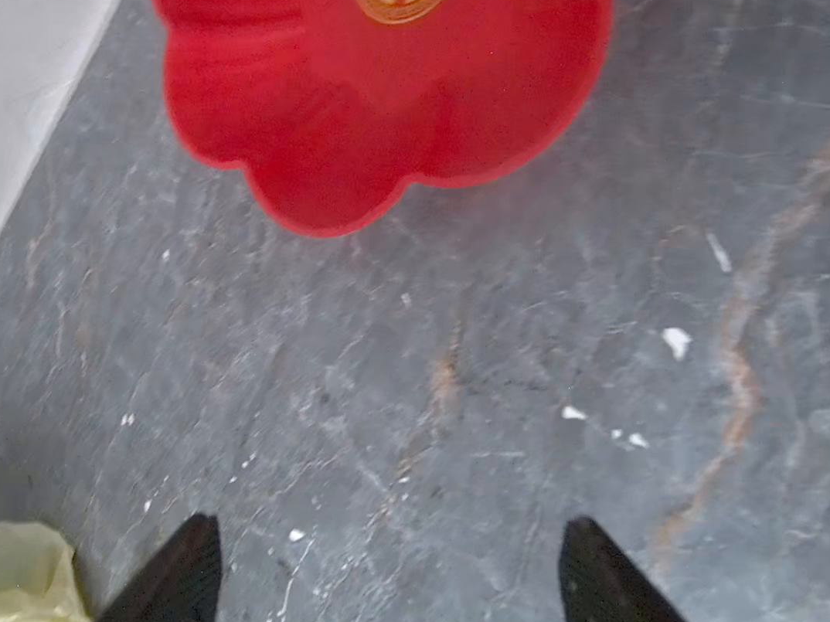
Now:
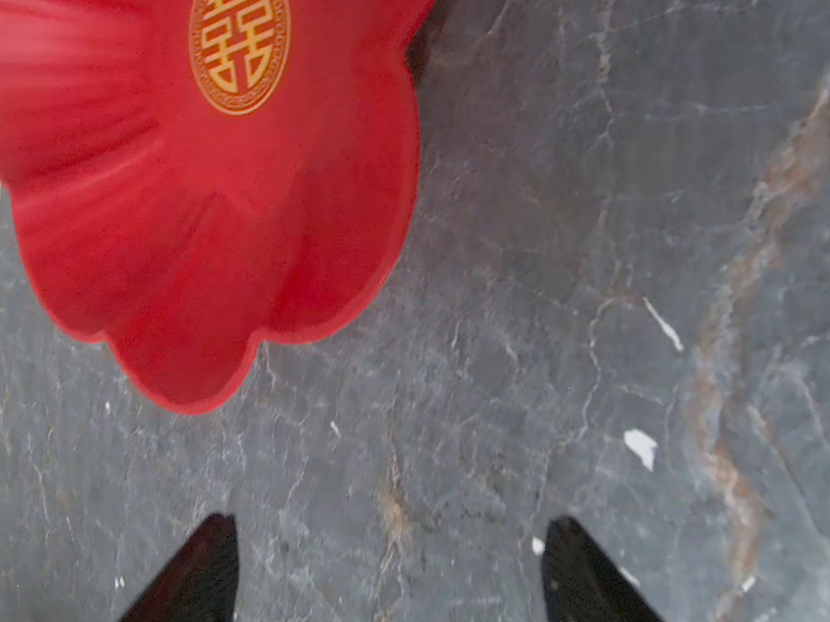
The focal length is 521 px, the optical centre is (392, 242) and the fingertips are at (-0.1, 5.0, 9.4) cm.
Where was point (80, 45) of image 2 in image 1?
out of view
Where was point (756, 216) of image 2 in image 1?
[808, 183]
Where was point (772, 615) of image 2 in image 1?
[747, 476]
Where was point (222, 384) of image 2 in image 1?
[357, 215]
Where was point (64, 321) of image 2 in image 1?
[194, 147]
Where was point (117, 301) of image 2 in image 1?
[248, 142]
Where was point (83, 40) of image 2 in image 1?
out of view
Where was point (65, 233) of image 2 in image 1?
[205, 77]
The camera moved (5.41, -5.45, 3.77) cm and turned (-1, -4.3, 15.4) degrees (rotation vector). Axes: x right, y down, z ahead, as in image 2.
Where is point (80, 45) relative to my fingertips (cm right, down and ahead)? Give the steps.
Match in image 1: out of view, so can't triangulate
Depth by eye ≈ 24.6 cm
Right of the camera ≈ -14.7 cm
Down from the camera ≈ -8.8 cm
Offset = (right, down, depth) − fingertips = (-14.7, -8.8, 24.6) − (-0.1, 5.0, 9.4) = (-14.6, -13.8, 15.2) cm
Between the fingers? no
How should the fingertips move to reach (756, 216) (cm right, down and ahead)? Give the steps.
Match in image 1: (808, 183)
Lens distortion: small
Without the rotation = (808, 183) rotated by (1, 4.3, -15.4) degrees = (843, 48)
Shift in y = 48 − 216 = -168 px
Pixels from centre = 48 − 242 = -194 px
Depth = (focal length × move down − pixels from centre × move ahead) ÷ shift = (521 × (-5.45) − (-194) × 3.77) ÷ (-168) = (-2839.45 − (-731.38)) ÷ (-168) = -2108.07 ÷ (-168) = 12.5 cm
Right of the camera = (x − centre x) × depth ÷ focal length = (756 − 392) × 12.5 ÷ 521 = 8.7 cm
Down from the camera = (y − centre y) × depth ÷ focal length = (216 − 242) × 12.5 ÷ 521 = -0.6 cm
Offset = (right, down, depth) − fingertips = (8.7, -0.6, 12.5) − (-0.1, 5.0, 9.4) = (8.8, -5.6, 3.1) cm
Between the fingers? no
